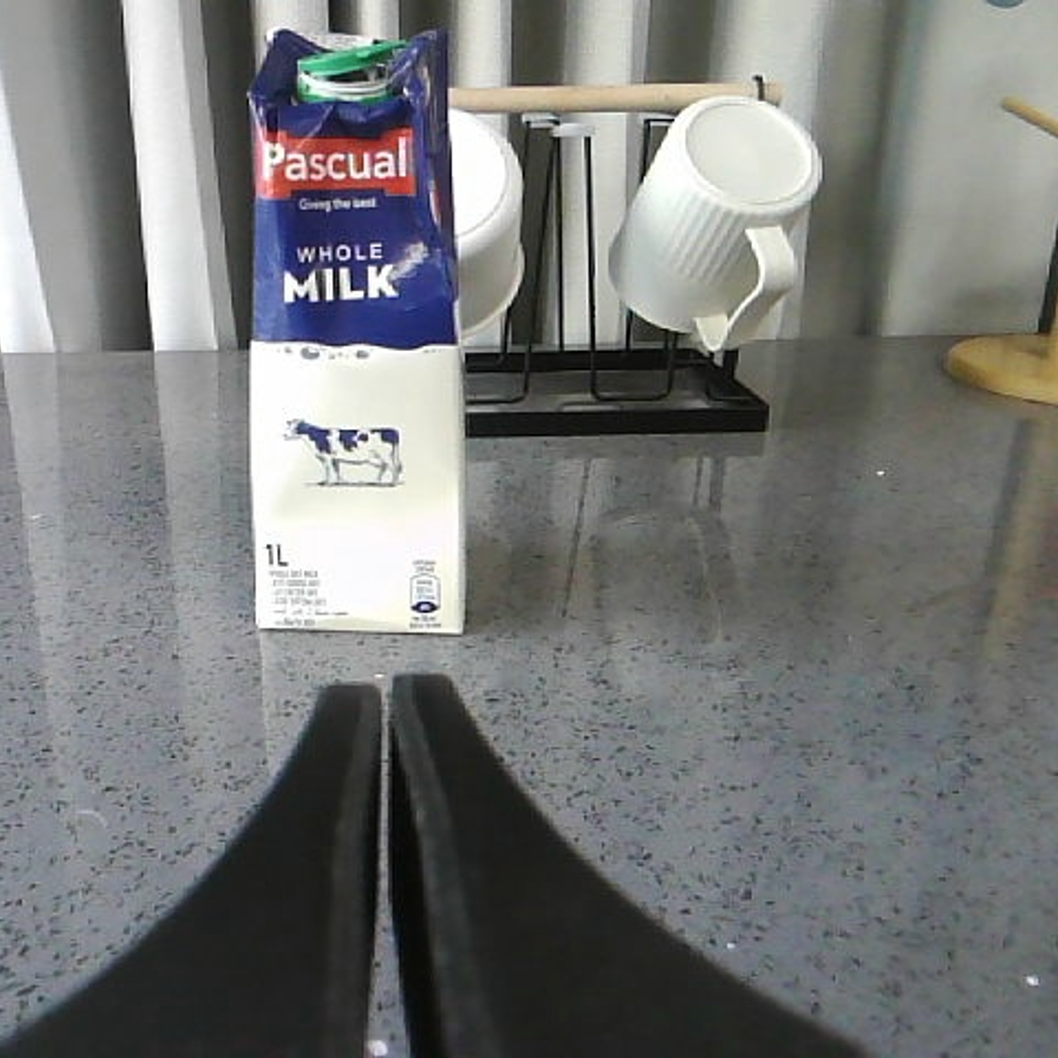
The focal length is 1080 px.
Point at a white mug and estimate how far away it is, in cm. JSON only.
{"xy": [702, 263], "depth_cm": 53.9}
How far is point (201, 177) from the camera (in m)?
0.729
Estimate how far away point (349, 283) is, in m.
0.338
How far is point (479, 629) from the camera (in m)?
0.397
